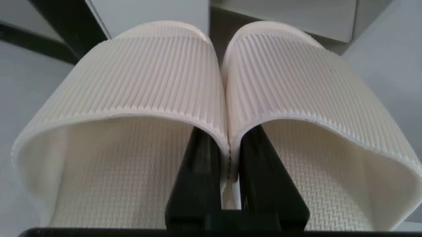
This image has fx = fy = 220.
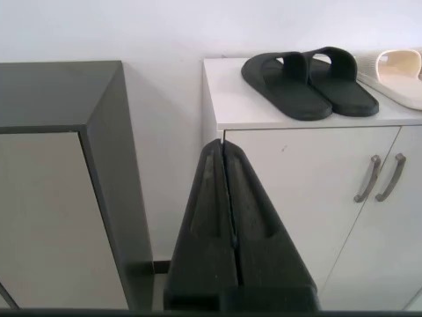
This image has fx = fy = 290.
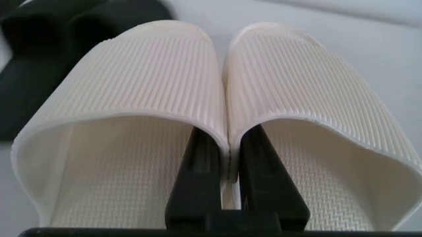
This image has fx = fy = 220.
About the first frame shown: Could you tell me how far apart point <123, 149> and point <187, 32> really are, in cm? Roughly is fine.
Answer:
10 cm
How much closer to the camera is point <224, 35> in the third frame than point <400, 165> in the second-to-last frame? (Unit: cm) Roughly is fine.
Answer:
13 cm
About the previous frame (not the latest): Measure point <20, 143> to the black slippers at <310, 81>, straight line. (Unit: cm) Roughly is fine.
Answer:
42 cm
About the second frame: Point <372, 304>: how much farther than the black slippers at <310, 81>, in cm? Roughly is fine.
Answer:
30 cm
